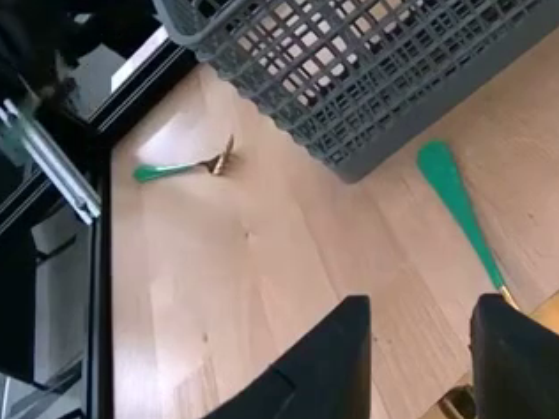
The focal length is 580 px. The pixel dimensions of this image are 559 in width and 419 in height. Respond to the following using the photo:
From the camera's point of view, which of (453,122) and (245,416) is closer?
(245,416)

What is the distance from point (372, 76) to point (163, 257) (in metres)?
0.24

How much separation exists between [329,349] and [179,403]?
0.31 meters

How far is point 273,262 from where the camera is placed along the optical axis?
1.221ft

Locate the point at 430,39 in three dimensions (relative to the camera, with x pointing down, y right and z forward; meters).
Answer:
(-0.093, 0.083, 0.308)

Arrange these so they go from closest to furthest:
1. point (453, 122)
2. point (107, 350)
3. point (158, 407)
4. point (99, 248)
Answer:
point (453, 122), point (158, 407), point (107, 350), point (99, 248)

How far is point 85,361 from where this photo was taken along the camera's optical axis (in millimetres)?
469

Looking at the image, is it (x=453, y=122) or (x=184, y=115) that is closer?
(x=453, y=122)

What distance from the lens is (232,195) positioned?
450 mm

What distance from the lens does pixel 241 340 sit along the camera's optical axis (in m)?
0.35

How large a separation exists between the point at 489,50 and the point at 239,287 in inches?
8.41

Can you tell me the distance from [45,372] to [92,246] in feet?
6.51

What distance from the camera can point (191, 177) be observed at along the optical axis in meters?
0.51

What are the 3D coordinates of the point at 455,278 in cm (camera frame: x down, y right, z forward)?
(3.3, 8.5, 26.7)

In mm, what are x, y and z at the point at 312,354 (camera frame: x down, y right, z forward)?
(19, 4, 76)

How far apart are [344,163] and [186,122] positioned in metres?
0.27

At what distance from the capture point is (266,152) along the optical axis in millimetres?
448

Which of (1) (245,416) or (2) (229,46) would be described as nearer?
(1) (245,416)

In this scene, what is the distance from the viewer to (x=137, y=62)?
726 mm

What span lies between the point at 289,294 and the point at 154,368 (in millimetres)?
121

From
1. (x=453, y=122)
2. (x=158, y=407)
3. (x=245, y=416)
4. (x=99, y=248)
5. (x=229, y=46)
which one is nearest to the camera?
(x=245, y=416)

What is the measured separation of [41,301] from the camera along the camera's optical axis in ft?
8.84

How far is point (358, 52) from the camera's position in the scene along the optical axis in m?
0.30
